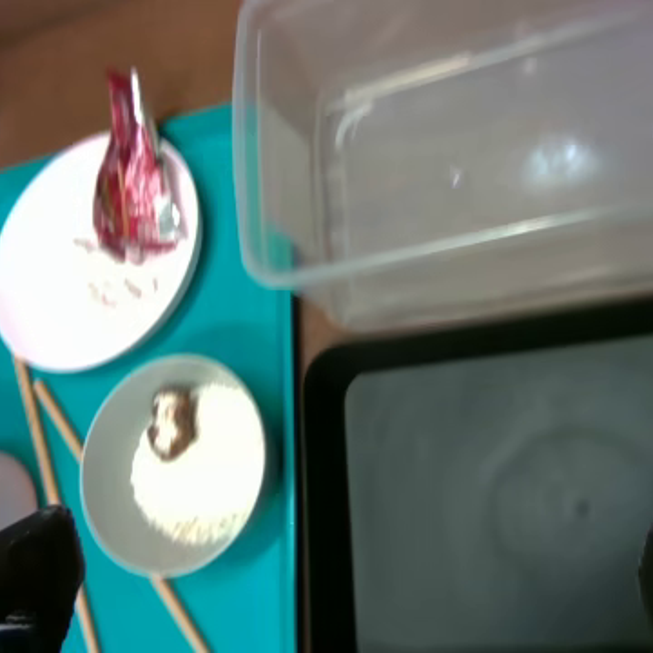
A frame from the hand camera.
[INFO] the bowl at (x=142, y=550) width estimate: 11 centimetres
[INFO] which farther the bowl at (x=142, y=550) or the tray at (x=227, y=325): The tray
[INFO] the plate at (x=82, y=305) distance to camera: 44 centimetres
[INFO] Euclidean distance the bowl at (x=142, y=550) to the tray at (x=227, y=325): 15 centimetres
